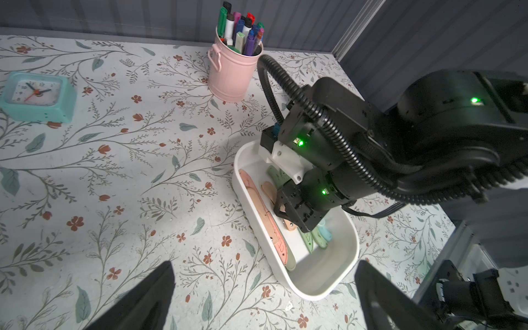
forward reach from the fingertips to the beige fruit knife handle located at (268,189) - 24 centimeters.
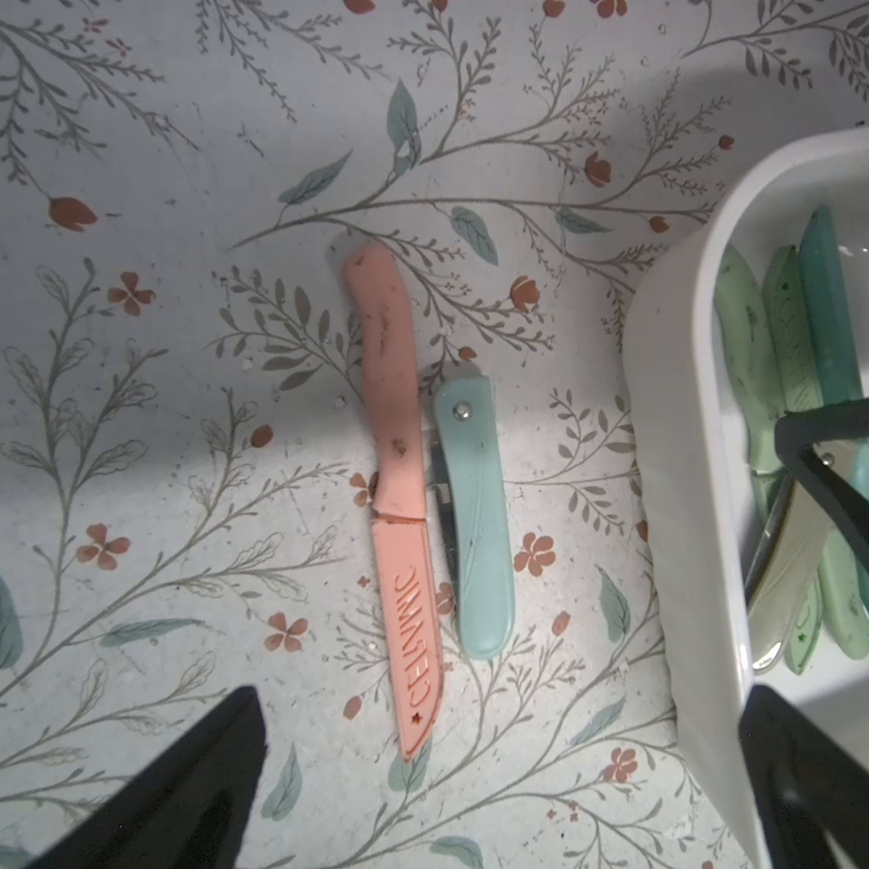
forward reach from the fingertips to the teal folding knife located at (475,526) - 8 centimeters.
